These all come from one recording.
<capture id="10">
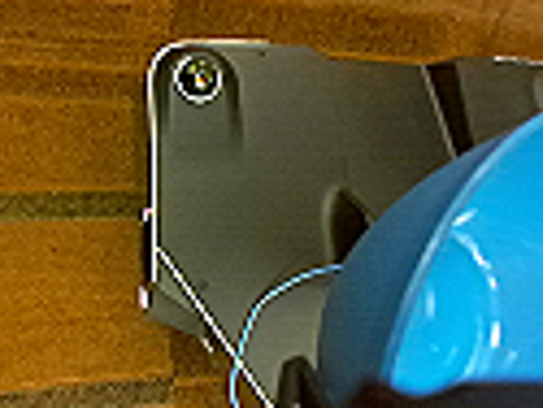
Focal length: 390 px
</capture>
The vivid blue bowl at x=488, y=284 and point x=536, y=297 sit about 0.7 inches from each other.
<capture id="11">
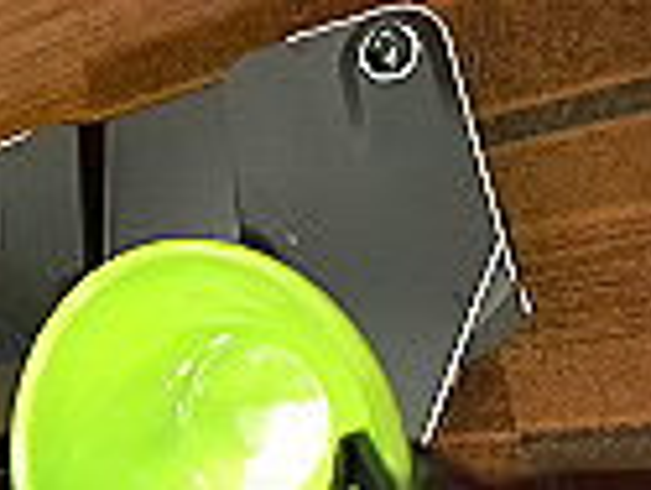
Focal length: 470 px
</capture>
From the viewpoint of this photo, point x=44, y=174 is 21.5 inches away.
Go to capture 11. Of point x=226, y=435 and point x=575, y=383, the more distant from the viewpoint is point x=575, y=383.
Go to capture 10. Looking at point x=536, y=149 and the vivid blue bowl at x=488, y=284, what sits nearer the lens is point x=536, y=149.
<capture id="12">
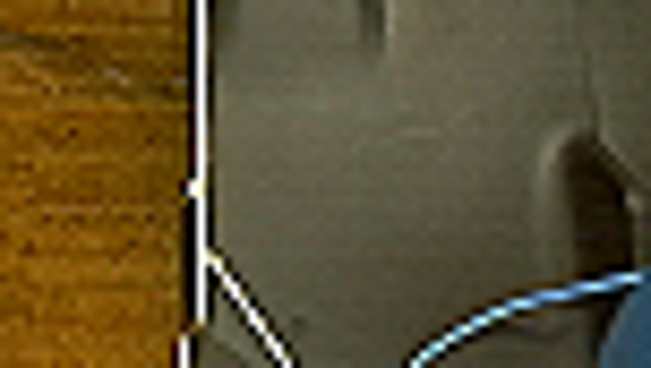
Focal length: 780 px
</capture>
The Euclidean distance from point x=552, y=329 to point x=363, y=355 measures 4.1 inches.
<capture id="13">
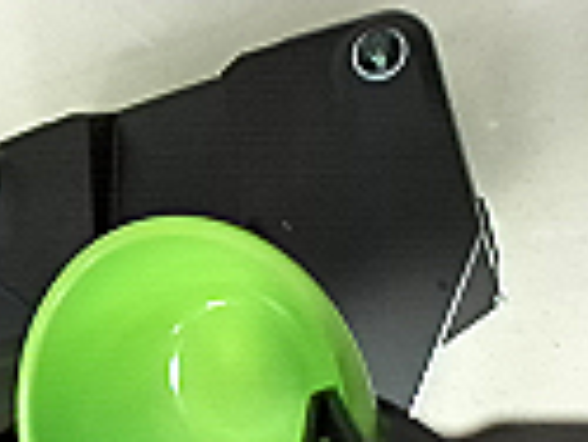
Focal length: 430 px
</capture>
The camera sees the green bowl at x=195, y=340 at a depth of 6.7 inches.
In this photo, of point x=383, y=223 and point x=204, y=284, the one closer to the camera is point x=204, y=284.
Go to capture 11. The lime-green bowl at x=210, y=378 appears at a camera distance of 6.8 inches.
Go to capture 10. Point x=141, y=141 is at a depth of 27.6 inches.
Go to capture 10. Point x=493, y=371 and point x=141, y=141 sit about 25.6 inches from each other.
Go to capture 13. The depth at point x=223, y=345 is 6.6 inches.
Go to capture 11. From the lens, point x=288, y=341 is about 6.1 inches away.
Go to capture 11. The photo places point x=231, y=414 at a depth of 6.6 inches.
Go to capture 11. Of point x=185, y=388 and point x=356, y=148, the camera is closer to point x=185, y=388.
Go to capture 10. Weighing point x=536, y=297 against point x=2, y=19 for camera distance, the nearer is point x=536, y=297.
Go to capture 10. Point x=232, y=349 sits 15.1 inches from the camera.
